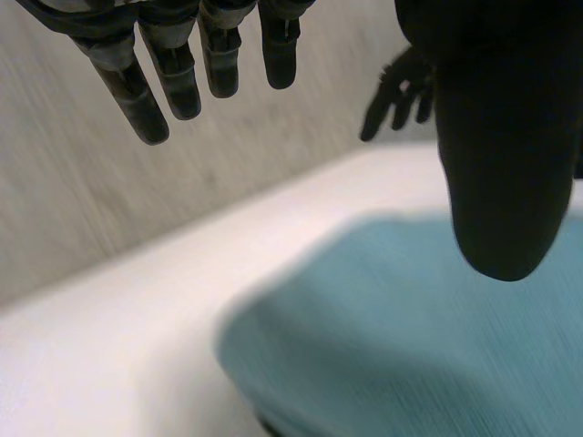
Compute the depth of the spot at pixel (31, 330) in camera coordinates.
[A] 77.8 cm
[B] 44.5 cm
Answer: B
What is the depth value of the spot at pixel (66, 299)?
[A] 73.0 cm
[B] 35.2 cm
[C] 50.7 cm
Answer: C
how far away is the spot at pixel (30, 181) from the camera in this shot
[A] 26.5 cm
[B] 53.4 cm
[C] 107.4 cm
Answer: B
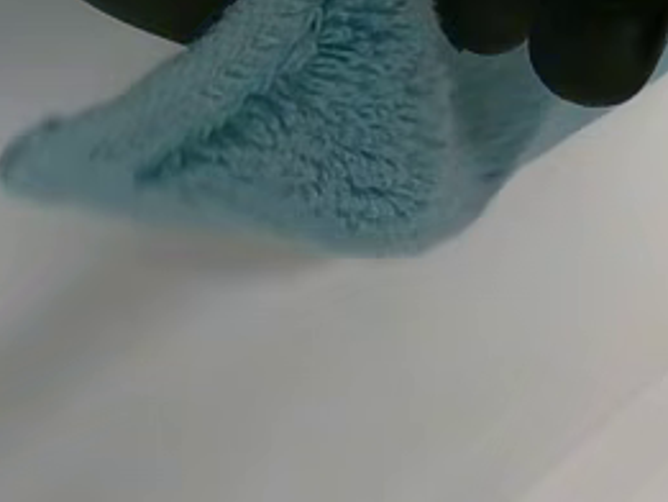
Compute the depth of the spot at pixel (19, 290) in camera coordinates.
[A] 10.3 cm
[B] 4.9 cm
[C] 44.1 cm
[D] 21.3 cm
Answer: D
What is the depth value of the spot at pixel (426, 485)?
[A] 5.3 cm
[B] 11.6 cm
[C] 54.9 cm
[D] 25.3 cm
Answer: D
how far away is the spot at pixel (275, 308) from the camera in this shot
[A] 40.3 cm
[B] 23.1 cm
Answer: B
